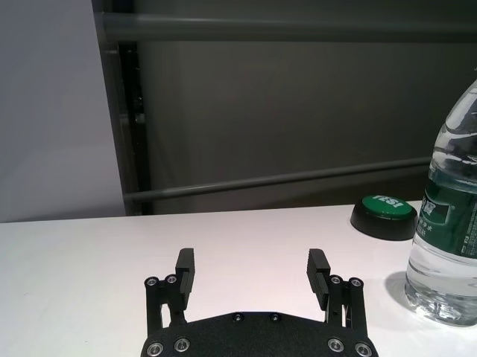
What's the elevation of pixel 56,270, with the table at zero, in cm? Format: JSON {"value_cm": 0.0}
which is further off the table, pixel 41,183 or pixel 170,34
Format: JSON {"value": "pixel 170,34"}
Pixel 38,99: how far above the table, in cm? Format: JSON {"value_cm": 18.3}
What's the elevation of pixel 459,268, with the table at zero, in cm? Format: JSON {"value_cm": 5.5}
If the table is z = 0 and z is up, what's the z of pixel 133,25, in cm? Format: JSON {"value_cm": 29.8}
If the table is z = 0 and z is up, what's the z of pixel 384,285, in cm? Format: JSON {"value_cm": 0.0}
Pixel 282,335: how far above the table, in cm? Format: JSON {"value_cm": 12.6}
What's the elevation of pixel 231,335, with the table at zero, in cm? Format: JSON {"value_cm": 12.7}
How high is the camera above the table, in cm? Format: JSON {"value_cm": 20.9}
